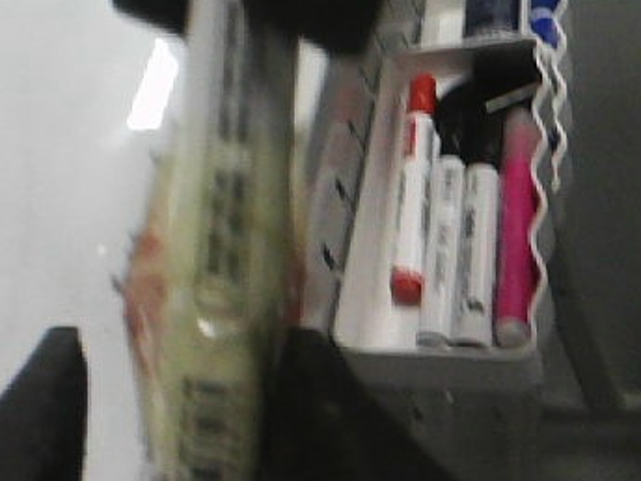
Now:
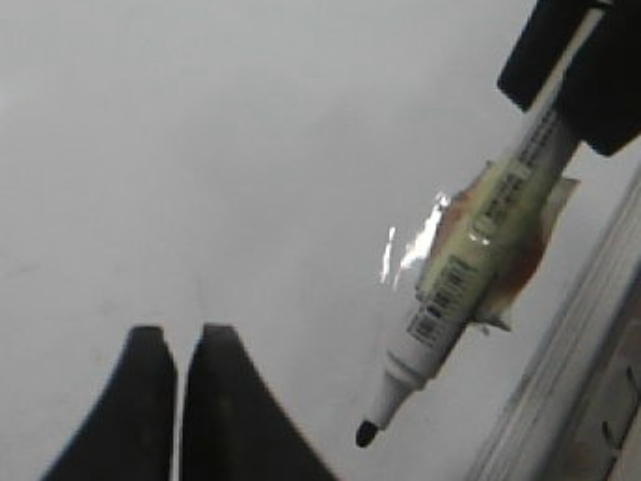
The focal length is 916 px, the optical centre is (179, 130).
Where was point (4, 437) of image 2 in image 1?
out of view
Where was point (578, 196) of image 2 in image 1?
out of view
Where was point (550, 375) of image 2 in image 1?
hidden
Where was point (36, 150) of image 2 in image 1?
out of view
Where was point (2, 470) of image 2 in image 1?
out of view
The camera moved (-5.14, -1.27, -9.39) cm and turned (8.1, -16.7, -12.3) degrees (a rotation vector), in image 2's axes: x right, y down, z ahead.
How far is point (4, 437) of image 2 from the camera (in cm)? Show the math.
In image 1: out of view, so can't triangulate
Estimated depth ≈ 26.8 cm
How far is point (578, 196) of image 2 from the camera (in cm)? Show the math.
In image 1: out of view, so can't triangulate
Estimated depth ≈ 39.3 cm
